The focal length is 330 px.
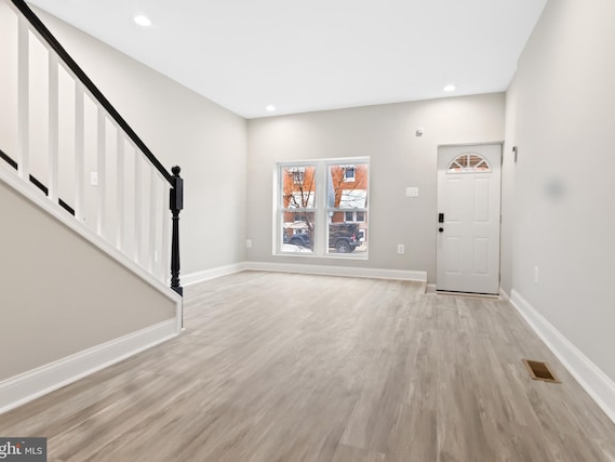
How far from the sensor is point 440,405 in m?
1.62

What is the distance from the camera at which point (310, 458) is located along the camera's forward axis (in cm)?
126

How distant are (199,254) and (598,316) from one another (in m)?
4.43

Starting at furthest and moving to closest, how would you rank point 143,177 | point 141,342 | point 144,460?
point 143,177 > point 141,342 > point 144,460

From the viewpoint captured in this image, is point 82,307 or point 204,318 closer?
point 82,307

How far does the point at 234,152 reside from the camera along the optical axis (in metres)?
5.59

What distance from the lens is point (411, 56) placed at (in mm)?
3565

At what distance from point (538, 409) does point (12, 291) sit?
2.62 m

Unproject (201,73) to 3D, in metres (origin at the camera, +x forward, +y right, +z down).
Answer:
(4.12, -1.32, -1.97)

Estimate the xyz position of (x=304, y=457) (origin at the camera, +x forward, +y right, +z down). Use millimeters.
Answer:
(1269, -11, 877)

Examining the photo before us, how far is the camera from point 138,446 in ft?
4.38

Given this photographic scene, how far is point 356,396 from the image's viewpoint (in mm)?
1716

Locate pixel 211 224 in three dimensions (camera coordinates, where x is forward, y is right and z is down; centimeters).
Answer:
(507, -147, -10)

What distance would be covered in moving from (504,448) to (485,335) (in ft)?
4.91

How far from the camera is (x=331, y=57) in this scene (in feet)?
12.0

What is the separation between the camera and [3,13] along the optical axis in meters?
2.66

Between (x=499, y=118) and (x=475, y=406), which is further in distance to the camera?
(x=499, y=118)

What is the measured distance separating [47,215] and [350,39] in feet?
9.80

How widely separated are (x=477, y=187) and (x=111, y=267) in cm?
452

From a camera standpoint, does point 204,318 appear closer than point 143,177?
Yes

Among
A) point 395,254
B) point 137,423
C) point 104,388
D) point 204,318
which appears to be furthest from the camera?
point 395,254

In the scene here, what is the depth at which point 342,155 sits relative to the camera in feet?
17.4

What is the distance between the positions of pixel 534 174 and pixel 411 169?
2.08m
